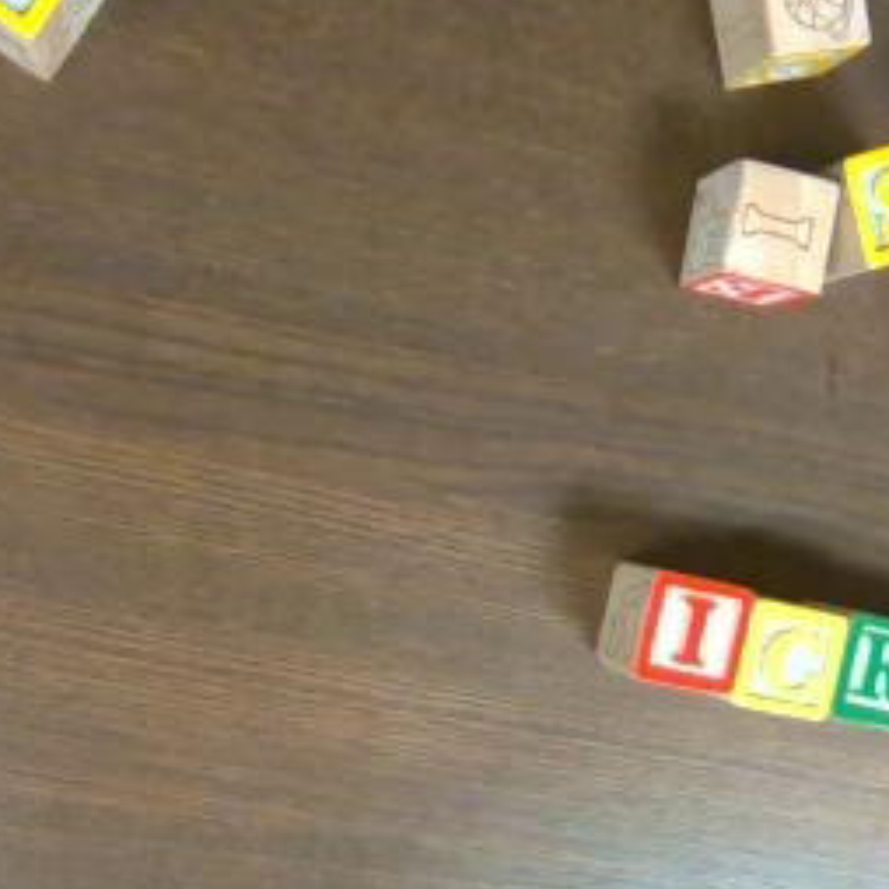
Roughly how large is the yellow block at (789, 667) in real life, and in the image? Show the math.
Actual span ~ 3.1 cm
Endpoints: (780, 715), (802, 605)
Span in pixels = sqrt((802 - 780)**2 + (715 - 605)**2) = 112 px
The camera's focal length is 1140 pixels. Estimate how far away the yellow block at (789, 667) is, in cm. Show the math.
Distance = focal length * actual span / span in pixels = 1140 * 3.1 / 112 = 31.6 cm
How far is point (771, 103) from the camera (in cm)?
33.1
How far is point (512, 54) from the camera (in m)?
0.312
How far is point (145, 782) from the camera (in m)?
0.305
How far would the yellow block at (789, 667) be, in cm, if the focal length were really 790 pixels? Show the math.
Distance = focal length * actual span / span in pixels = 790 * 3.1 / 112 = 21.9 cm
